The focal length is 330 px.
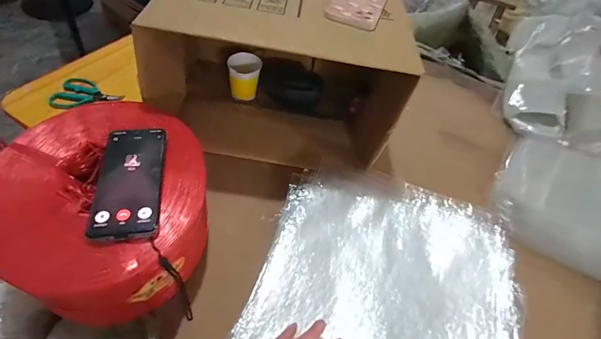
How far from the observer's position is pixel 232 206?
56.4 centimetres

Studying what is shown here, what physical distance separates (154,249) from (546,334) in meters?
0.552

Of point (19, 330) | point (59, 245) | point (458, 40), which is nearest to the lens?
point (59, 245)

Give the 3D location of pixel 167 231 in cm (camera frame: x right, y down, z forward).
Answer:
(-15.6, 7.2, 38.7)

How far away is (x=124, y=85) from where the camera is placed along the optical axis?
2.543 ft

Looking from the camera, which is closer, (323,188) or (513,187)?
(323,188)

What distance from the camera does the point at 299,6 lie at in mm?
532

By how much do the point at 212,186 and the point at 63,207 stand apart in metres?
0.248

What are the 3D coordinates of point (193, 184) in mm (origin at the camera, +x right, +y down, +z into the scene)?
(-142, 19, 432)

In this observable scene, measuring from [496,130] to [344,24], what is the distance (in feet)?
1.688

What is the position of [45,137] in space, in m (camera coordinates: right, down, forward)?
(-0.354, -0.044, 0.438)

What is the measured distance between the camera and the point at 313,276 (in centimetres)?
48.2

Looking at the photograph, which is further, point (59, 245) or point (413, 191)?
point (413, 191)

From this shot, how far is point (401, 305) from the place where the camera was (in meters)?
0.481

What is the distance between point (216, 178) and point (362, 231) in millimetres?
271

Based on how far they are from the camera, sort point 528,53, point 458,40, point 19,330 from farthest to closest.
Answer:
point 458,40 → point 528,53 → point 19,330

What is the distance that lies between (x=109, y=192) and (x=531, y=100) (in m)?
0.906

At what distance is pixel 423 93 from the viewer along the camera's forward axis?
2.894 feet

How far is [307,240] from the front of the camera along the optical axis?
0.510 meters

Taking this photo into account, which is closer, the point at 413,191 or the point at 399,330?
the point at 399,330

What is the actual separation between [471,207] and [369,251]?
0.195 metres

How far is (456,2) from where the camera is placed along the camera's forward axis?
1.089 m

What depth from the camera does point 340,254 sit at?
0.510m
